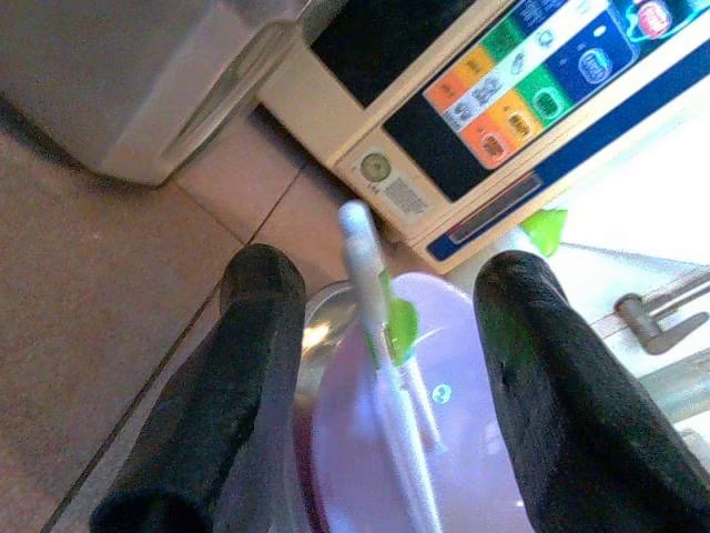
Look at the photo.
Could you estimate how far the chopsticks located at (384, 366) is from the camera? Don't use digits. one hundred twenty-seven millimetres
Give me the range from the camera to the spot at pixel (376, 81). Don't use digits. two hundred sixty-three millimetres
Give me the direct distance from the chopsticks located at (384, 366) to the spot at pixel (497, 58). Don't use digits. two hundred five millimetres
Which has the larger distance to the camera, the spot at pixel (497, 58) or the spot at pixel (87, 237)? the spot at pixel (497, 58)
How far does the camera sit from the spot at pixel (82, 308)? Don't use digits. one hundred forty-three millimetres
